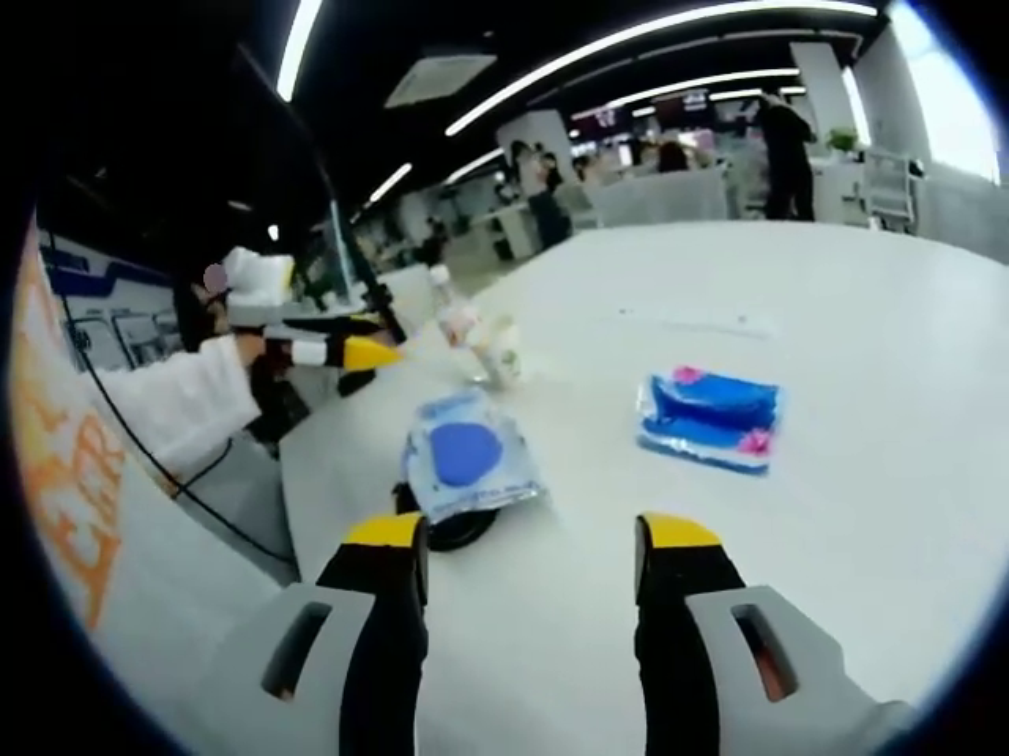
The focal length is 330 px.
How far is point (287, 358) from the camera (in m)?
0.26
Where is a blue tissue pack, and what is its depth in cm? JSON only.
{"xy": [710, 418], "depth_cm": 26.3}
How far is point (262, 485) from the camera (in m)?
0.41
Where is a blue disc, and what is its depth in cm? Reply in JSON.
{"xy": [467, 449], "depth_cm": 33.5}
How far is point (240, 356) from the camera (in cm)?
23.0
